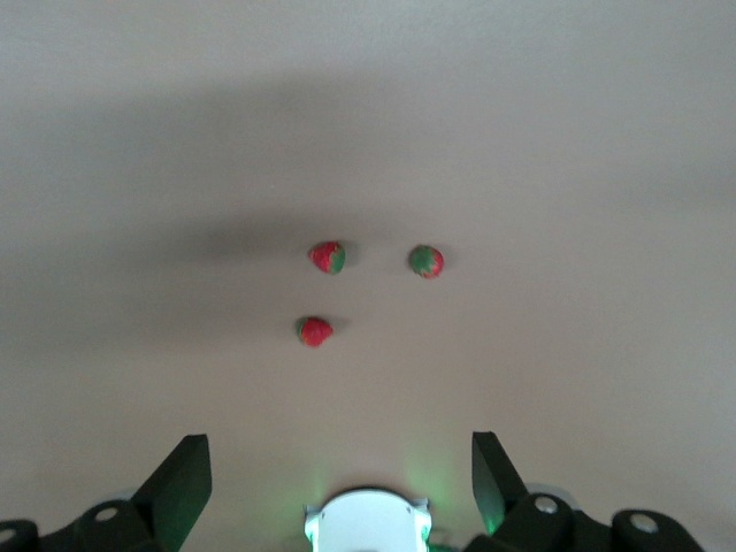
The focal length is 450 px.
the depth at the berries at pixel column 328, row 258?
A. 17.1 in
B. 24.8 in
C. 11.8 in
A
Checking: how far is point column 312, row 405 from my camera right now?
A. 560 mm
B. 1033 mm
A
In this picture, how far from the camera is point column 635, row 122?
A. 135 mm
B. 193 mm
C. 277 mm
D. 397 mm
D
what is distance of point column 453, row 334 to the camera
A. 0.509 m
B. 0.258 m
A
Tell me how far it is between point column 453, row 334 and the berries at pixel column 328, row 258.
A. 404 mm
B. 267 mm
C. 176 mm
C
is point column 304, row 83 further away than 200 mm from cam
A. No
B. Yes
B
